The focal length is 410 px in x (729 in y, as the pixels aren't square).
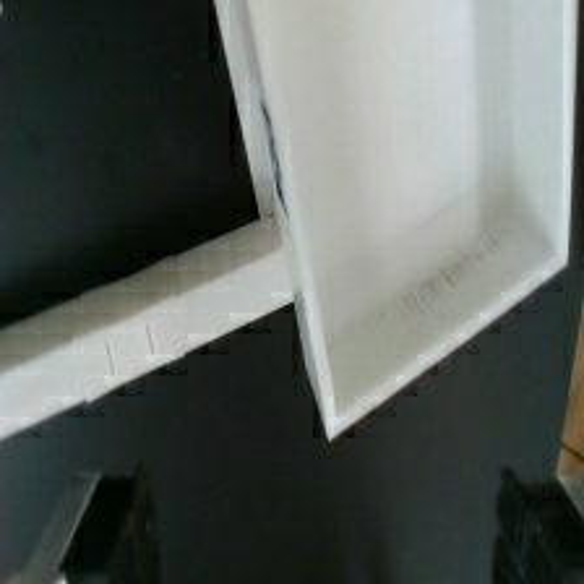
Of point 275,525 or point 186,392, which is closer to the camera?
point 186,392

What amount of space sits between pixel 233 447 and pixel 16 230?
14.4 cm

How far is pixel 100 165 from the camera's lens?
214 mm

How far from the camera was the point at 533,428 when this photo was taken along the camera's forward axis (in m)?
0.367

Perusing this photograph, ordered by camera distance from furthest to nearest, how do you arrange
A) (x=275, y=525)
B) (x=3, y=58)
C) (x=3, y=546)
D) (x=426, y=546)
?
1. (x=426, y=546)
2. (x=275, y=525)
3. (x=3, y=546)
4. (x=3, y=58)

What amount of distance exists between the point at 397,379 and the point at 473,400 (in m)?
0.217

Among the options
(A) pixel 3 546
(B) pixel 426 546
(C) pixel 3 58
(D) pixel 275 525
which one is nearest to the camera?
(C) pixel 3 58

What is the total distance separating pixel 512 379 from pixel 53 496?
340mm

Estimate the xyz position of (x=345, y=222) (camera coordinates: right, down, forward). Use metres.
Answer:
(0.021, -0.016, 0.177)

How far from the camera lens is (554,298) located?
33.2 centimetres

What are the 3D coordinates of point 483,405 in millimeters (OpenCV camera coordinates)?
(154, 55, 340)

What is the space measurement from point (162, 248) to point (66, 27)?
7.6cm

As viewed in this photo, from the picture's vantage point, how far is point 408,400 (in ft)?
1.034

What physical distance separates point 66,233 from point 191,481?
4.69 inches

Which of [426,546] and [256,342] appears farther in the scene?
[426,546]

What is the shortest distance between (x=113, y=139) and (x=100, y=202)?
0.068 feet

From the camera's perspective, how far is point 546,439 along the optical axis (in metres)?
0.376

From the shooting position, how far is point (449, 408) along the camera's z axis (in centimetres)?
33.0

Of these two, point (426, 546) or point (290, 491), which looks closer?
point (290, 491)

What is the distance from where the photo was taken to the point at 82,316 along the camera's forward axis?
0.215m

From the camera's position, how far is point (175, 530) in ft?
0.933

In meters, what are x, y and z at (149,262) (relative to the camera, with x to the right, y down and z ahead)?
(-0.083, -0.008, 0.233)

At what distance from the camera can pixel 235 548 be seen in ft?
0.996
